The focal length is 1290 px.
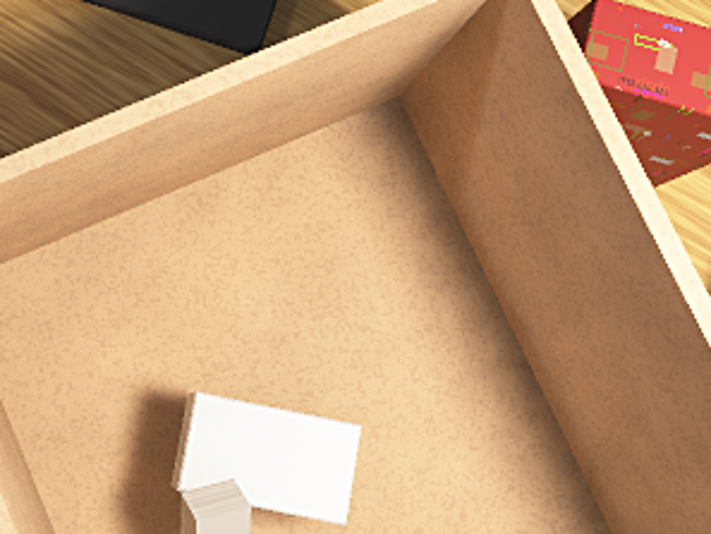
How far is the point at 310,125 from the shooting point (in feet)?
2.39

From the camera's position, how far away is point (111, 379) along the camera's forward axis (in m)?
0.72

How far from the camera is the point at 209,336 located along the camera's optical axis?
0.73 m

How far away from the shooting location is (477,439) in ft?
2.48

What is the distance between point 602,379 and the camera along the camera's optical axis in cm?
67.6

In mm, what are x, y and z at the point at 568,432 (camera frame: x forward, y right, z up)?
(755, 113, -89)

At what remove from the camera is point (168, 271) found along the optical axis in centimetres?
73.2

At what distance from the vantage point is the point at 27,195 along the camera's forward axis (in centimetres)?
55.5

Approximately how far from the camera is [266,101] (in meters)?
0.60

